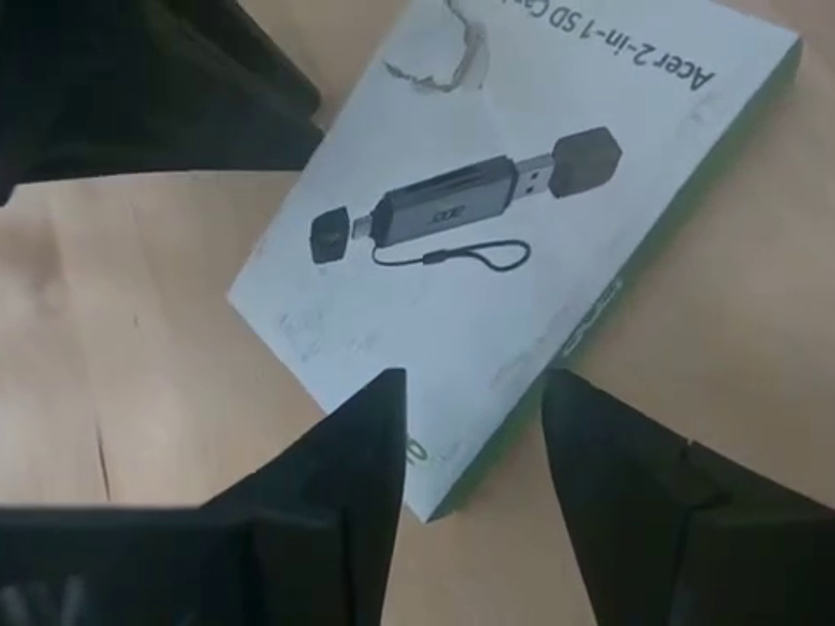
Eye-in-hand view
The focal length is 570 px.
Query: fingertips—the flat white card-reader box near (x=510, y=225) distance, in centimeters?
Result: 4.4
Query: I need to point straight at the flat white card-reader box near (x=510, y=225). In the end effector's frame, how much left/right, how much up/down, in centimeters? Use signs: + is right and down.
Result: (0.9, -3.0)
